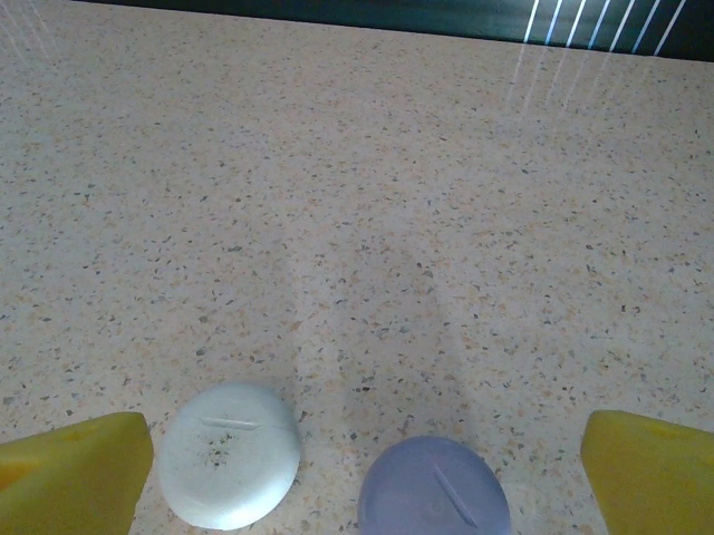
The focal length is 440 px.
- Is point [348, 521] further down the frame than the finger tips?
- Yes.
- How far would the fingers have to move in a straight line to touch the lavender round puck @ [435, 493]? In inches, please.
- 2.5 in.
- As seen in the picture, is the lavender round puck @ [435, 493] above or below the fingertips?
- Below.
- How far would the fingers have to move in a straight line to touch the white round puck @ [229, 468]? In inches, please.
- 2.9 in.
